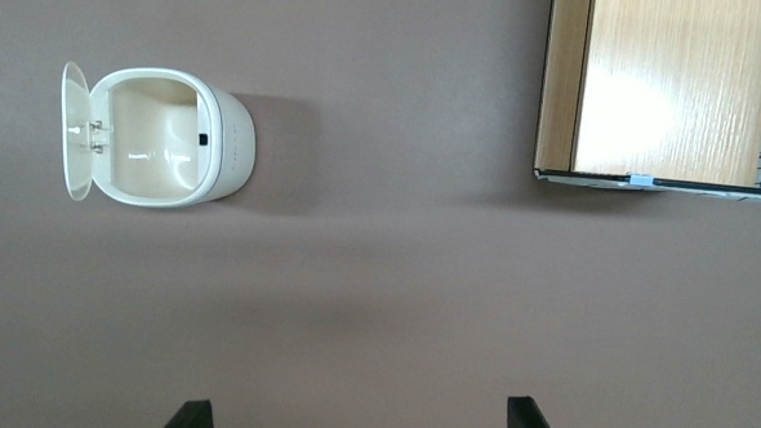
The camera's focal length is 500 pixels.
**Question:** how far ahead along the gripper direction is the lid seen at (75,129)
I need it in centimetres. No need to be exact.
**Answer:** about 30cm

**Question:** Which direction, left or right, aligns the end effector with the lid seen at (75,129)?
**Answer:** left

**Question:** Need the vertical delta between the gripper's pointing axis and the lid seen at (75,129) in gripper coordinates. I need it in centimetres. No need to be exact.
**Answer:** up by 10cm

